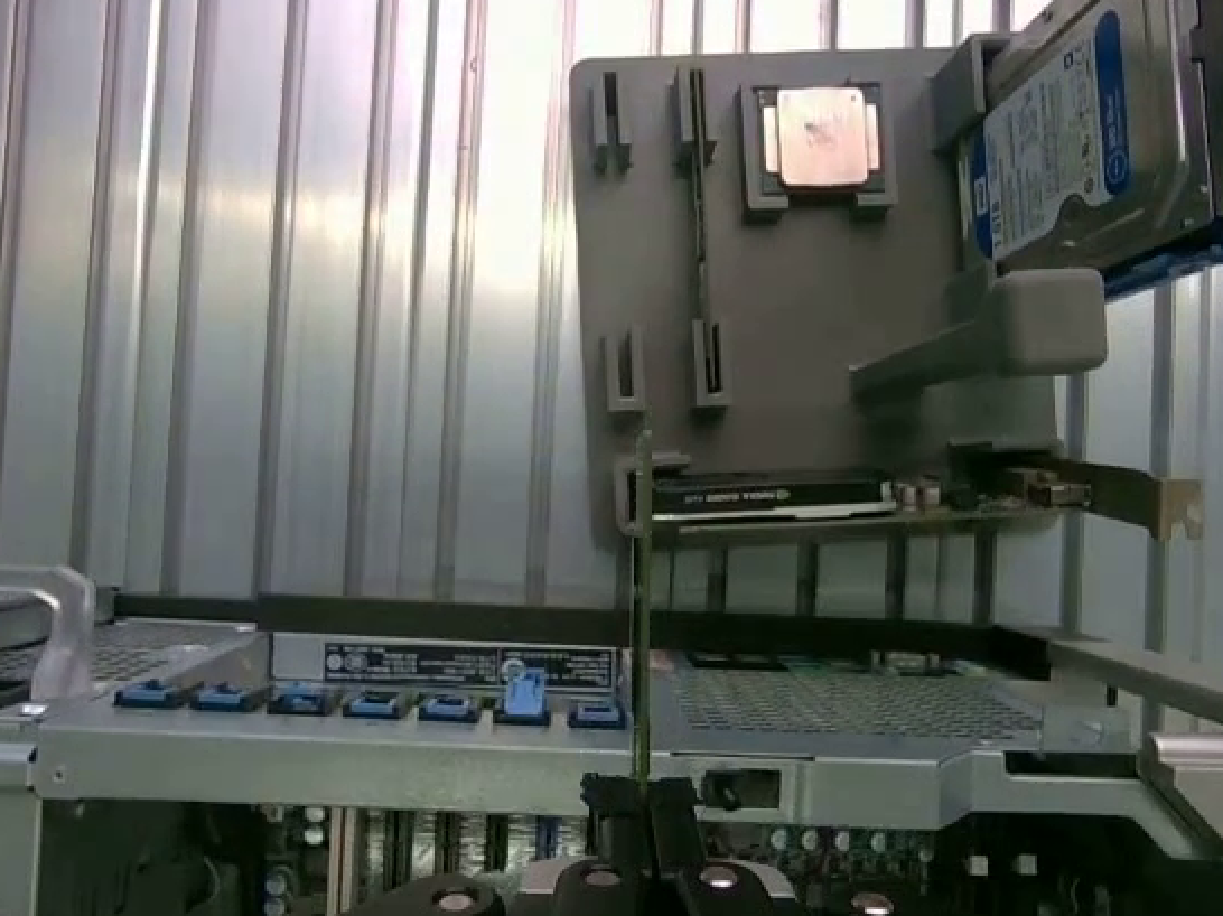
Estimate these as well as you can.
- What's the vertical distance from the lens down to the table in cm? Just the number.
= 38.7
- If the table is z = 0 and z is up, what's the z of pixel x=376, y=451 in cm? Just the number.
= 0.0
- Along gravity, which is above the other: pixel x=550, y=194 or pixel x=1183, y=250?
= pixel x=1183, y=250
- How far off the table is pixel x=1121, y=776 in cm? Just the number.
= 15.2
